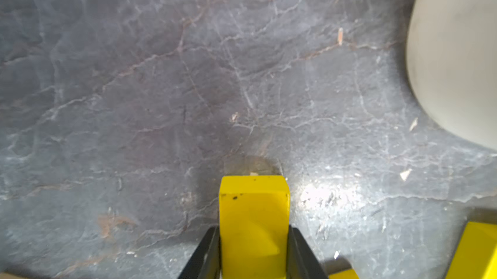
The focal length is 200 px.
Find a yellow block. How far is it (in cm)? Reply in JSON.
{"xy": [253, 197], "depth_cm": 8.2}
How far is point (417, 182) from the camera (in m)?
0.100
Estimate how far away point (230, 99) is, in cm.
8.8
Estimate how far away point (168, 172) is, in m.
0.093
